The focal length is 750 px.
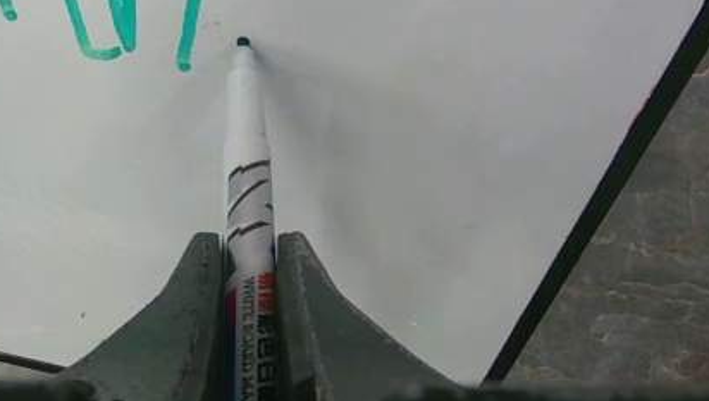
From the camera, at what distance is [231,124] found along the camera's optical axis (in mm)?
155

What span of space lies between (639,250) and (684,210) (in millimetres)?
26

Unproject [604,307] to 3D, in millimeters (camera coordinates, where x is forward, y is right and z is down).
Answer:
(321, 101, 43)

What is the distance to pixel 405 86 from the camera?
17.9 cm

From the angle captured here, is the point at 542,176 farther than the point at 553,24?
Yes

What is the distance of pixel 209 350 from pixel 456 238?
0.133 meters

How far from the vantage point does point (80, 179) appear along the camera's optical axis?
20.7 cm

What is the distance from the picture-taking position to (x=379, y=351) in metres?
0.087

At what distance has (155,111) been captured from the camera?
7.42 inches

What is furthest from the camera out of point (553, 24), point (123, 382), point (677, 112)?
point (677, 112)

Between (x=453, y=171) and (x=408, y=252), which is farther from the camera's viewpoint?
(x=408, y=252)

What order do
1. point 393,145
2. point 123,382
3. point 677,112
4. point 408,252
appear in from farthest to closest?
point 677,112 → point 408,252 → point 393,145 → point 123,382

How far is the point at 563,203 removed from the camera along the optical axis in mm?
200

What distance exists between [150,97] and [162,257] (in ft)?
0.196

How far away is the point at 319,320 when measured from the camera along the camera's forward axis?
0.315ft

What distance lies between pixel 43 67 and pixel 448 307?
5.30 inches

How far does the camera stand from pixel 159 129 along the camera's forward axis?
19.3 centimetres

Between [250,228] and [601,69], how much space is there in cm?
9.1

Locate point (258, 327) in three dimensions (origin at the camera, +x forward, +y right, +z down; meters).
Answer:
(0.096, -0.013, 0.016)

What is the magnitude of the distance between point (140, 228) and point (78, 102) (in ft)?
0.150

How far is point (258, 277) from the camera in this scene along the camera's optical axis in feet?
0.371

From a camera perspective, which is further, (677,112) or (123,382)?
(677,112)

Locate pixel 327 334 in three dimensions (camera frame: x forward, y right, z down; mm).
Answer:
(92, -4, 16)
